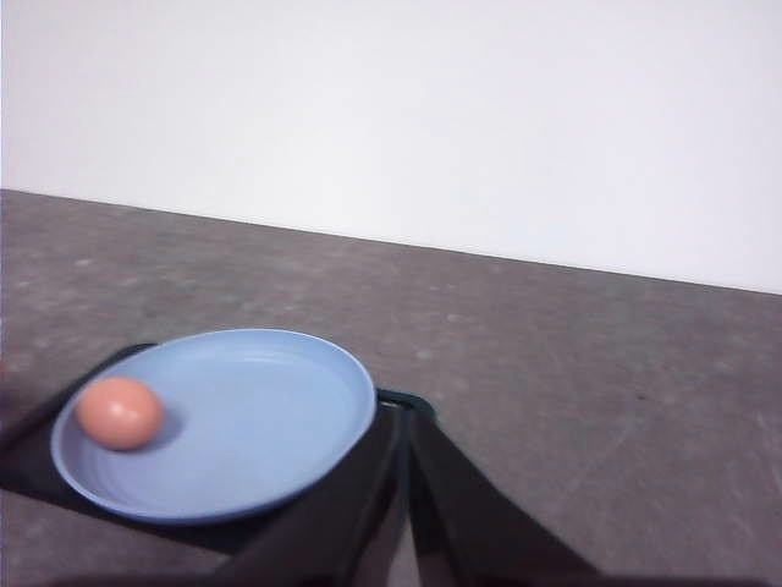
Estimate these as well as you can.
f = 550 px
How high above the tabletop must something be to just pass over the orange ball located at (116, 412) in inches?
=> 1.8
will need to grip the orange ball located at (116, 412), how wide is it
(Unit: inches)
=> 2.1
